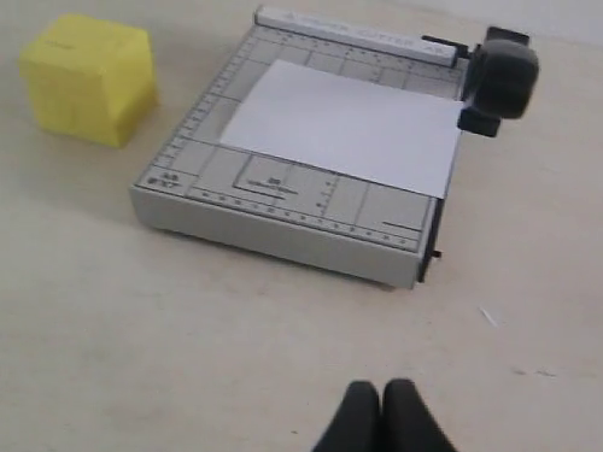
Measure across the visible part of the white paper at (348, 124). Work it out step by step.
Actual span: about 15.1 cm
Endpoints: (243, 100), (454, 150)
Span in the image = sqrt((454 - 243)^2 + (150 - 100)^2) = 217 px
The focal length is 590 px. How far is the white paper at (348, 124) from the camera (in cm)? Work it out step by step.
Distance = focal length * actual span / span in the image = 590 * 15.1 / 217 = 41.1 cm
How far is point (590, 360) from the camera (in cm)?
35.2
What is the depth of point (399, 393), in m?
0.11
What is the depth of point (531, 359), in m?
0.35
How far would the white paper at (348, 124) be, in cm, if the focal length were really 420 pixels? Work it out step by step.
Distance = focal length * actual span / span in the image = 420 * 15.1 / 217 = 29.2 cm
